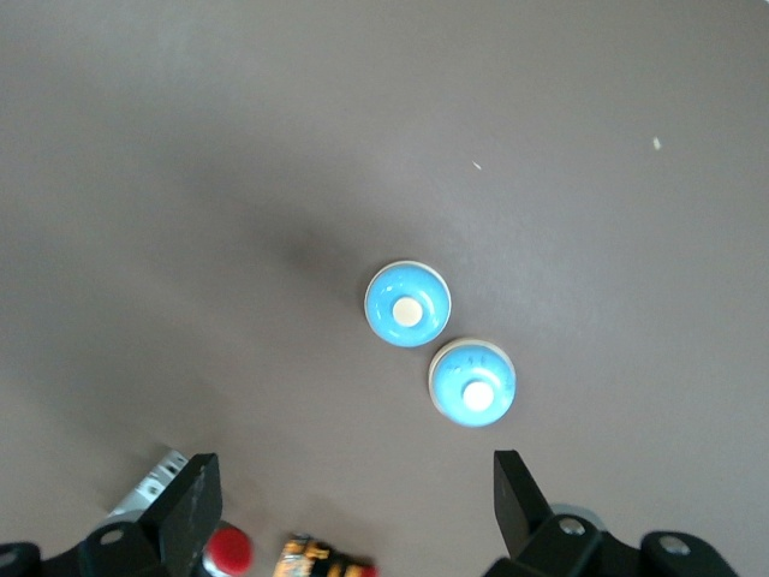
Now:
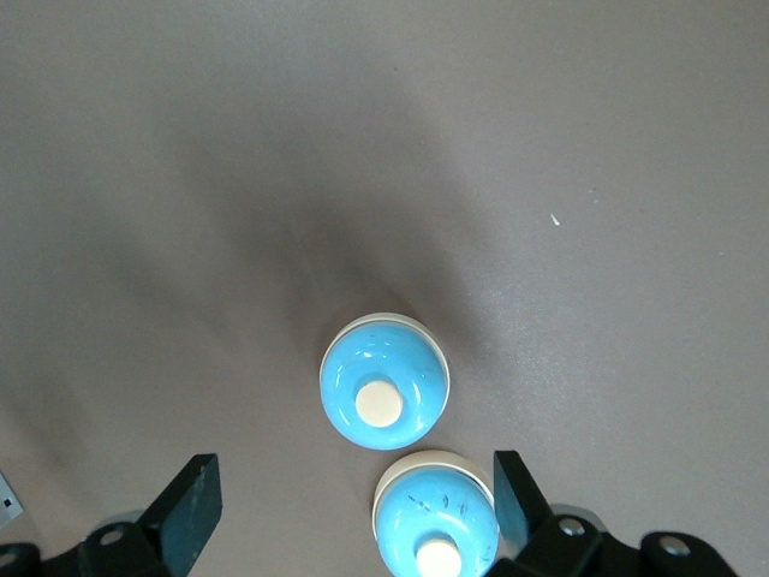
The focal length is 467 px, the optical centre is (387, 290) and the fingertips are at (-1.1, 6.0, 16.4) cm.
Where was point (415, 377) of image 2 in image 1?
[423, 288]
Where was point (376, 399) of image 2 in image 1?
[405, 310]
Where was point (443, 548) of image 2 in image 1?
[478, 385]
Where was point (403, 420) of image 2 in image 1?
[426, 316]
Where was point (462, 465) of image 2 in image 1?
[475, 339]
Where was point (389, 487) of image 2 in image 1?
[435, 368]
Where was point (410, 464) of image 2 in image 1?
[444, 350]
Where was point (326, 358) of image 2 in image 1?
[366, 302]
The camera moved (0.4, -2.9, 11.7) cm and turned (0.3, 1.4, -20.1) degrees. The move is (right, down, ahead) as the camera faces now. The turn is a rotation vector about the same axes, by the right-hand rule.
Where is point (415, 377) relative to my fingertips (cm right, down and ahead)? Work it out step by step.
In image 1: (423, 288)
Lens distortion: small
With the camera's turn undone = (423, 288) rotated by (-0.3, -1.4, 20.1) degrees = (410, 301)
Shift in y = 301 - 377 = -76 px
Pixels from centre = 301 - 290 = 11 px
Depth = (focal length × move down - pixels from centre × move ahead) / shift = (467 × (-2.9) - 11 × 11.7) / (-76) = (-1354.3 - 128.7) / (-76) = -1483 / (-76) = 19.5 cm
Right of the camera = (x - centre x) × depth / focal length = (415 - 387) × 19.5 / 467 = 1.2 cm
Down from the camera = (y - centre y) × depth / focal length = (377 - 290) × 19.5 / 467 = 3.6 cm
Offset = (right, down, depth) - fingertips = (1.2, 3.6, 19.5) - (-1.1, 6.0, 16.4) = (2.3, -2.4, 3.1) cm
Between the fingers? no
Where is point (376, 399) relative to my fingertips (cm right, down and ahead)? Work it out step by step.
In image 1: (405, 310)
Lens distortion: small
With the camera's turn undone = (405, 310) rotated by (-0.3, -1.4, 20.1) degrees = (385, 315)
Shift in y = 315 - 399 = -84 px
Pixels from centre = 315 - 290 = 25 px
Depth = (focal length × move down - pixels from centre × move ahead) / shift = (467 × (-2.9) - 25 × 11.7) / (-84) = (-1354.3 - 292.5) / (-84) = -1646.8 / (-84) = 19.6 cm
Right of the camera = (x - centre x) × depth / focal length = (376 - 387) × 19.6 / 467 = -0.5 cm
Down from the camera = (y - centre y) × depth / focal length = (399 - 290) × 19.6 / 467 = 4.6 cm
Offset = (right, down, depth) - fingertips = (-0.5, 4.6, 19.6) - (-1.1, 6.0, 16.4) = (0.6, -1.4, 3.2) cm
Between the fingers? no
